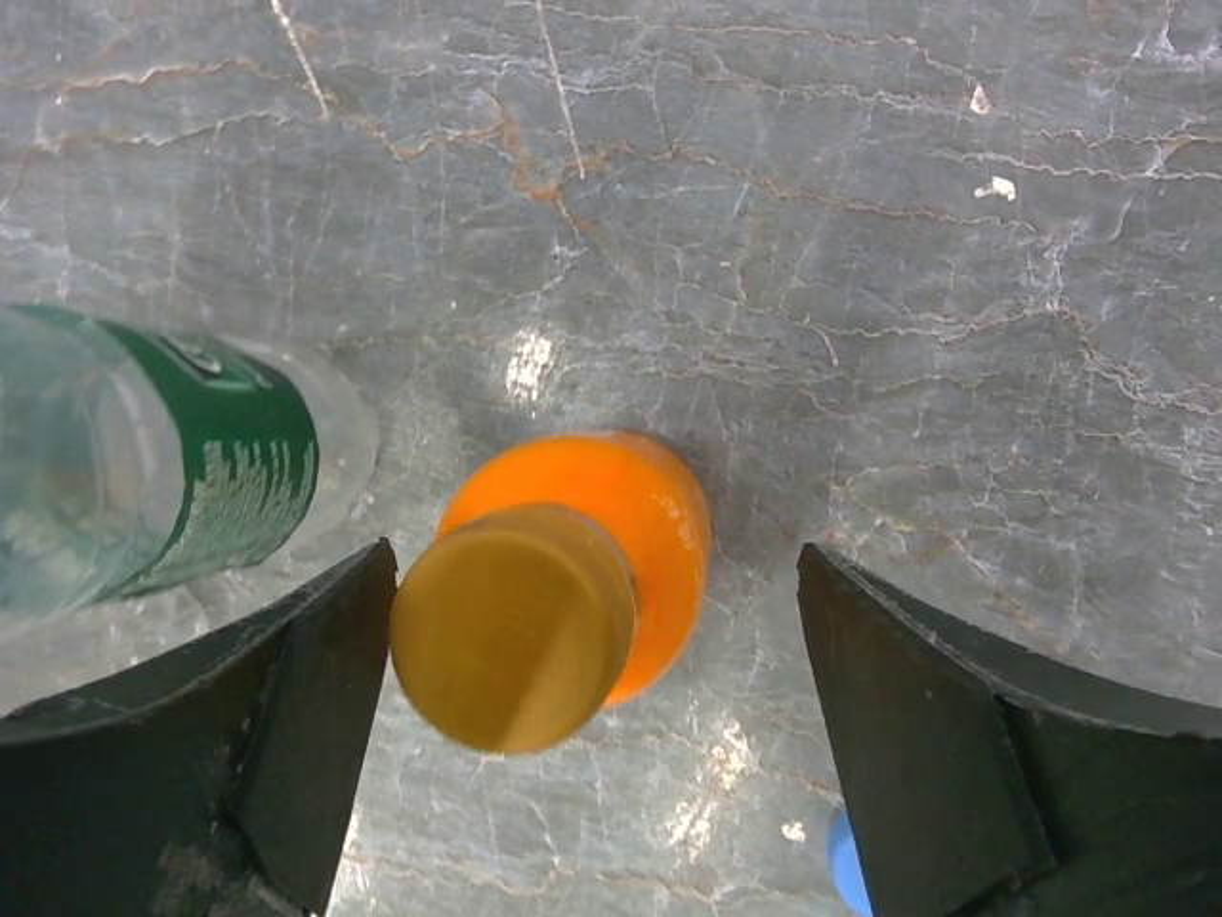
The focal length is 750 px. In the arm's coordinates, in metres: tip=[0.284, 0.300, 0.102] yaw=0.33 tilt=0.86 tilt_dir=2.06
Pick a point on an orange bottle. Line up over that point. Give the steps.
Orange bottle: at (554, 597)
Going straight down, the gripper lands at: (597, 564)
Offset right in the picture ≈ -0.001 m
Offset up in the picture ≈ -0.001 m
Picture right, in the arm's axes = (cos(yaw), sin(yaw)) = (cos(0.33), sin(0.33)) = (0.946, 0.324)
Picture up, in the arm's axes = (-sin(yaw), cos(yaw)) = (-0.324, 0.946)
Move = offset right × picture right + offset up × picture up = -0.001 × (0.946, 0.324) + (-0.001) × (-0.324, 0.946) = (-0.001, -0.001) m
Goal = tip + move = (0.284, 0.300) + (-0.001, -0.001) = (0.283, 0.299) m
Length of the move = √((-0.001)² + (-0.001)²) = 0.001 m
Lined up before moving (within 0.02 m)? 0.001 < 0.02, so yes
